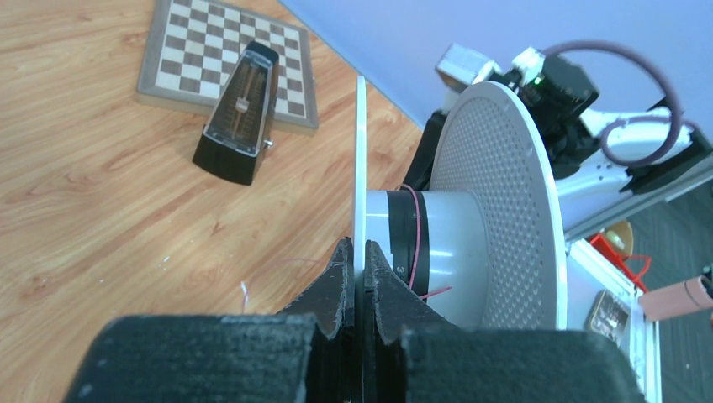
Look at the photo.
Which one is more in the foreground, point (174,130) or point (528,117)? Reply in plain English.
Pretty sure it's point (528,117).
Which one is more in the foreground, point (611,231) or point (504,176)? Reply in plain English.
Pretty sure it's point (504,176).
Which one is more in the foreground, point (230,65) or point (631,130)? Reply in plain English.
Pretty sure it's point (631,130).
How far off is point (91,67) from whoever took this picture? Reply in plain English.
Looks like 0.543 metres.
